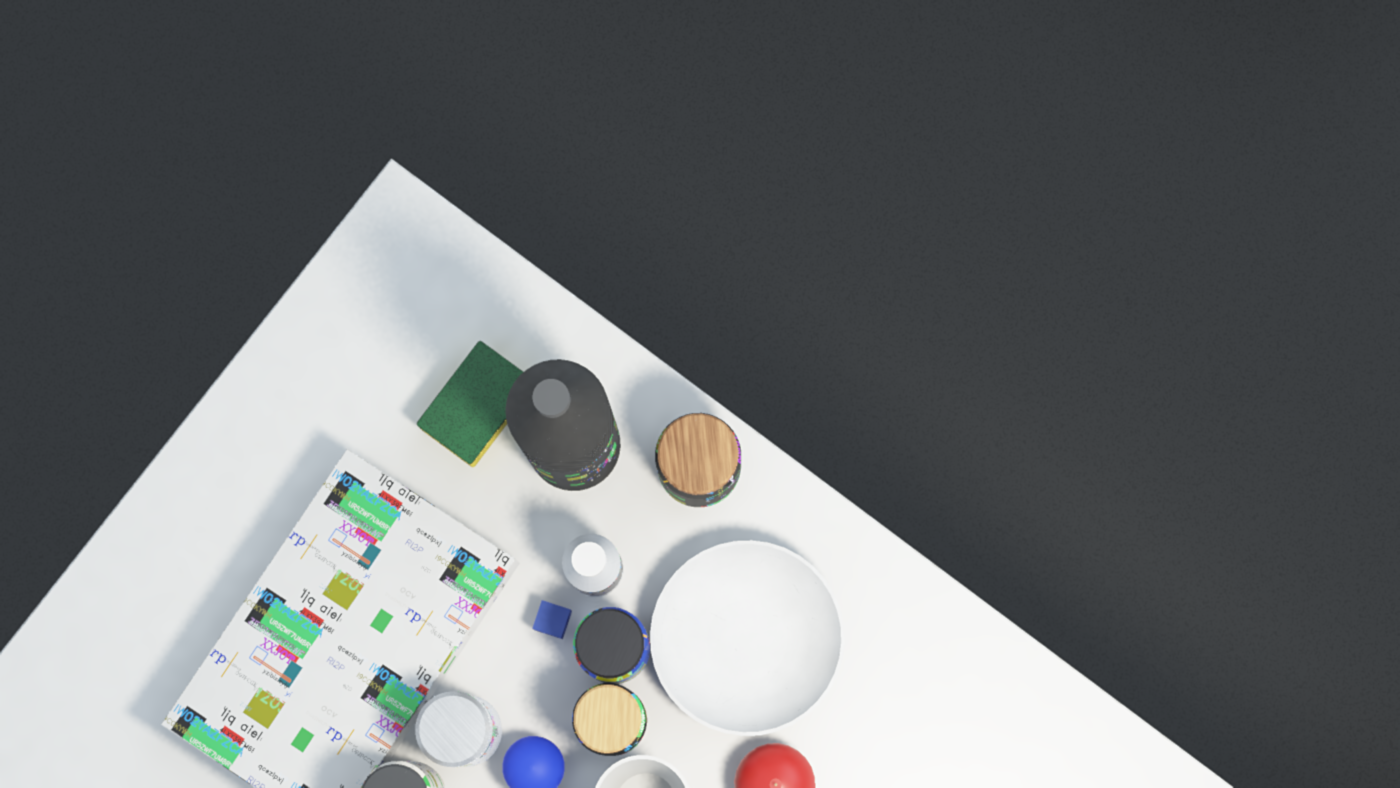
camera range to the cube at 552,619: 2.30 metres
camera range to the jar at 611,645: 2.22 metres
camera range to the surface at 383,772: 2.17 metres
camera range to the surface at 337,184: 3.17 metres
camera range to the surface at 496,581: 2.28 metres
